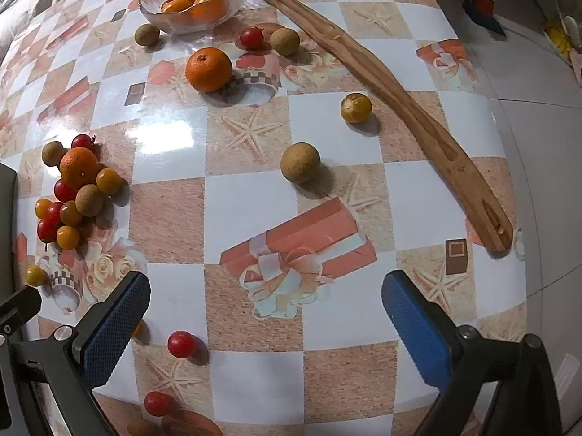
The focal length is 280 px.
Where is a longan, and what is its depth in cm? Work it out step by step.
Location: (299, 161)
Endpoints: (285, 178), (315, 148)
Size in the image = sqrt((315 - 285)^2 + (178 - 148)^2) = 42 px
True size: about 2.7 cm
Distance from the camera = focal length * true size / size in the image = 280 * 2.7 / 42 = 18.0 cm
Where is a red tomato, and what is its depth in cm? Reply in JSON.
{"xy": [181, 344], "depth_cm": 15.8}
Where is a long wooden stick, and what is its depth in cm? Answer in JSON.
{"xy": [388, 91], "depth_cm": 18.9}
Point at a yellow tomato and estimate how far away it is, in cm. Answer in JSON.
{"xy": [356, 108], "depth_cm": 18.2}
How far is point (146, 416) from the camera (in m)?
0.159
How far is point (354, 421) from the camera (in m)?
0.142
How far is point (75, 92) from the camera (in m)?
0.254
